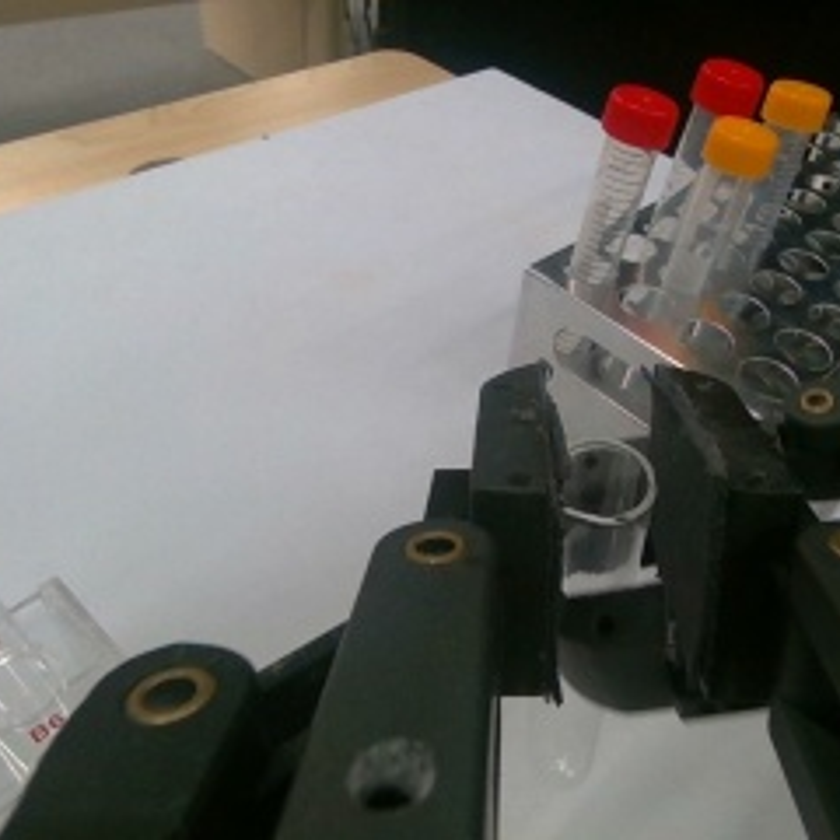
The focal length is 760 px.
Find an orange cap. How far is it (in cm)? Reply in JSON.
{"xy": [740, 148], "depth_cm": 22.6}
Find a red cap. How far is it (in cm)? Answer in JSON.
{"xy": [642, 113], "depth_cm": 21.8}
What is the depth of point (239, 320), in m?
0.33
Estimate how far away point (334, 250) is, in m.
0.37
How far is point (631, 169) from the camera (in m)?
0.23
